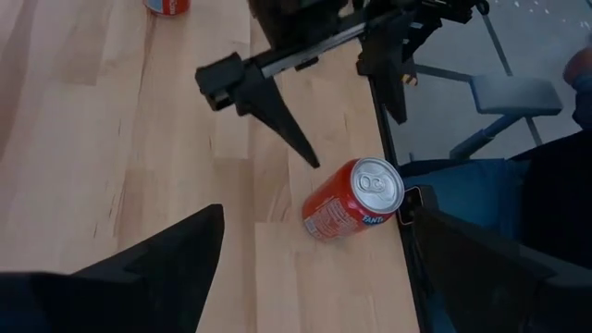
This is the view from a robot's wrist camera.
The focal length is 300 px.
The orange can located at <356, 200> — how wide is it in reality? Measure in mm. 59
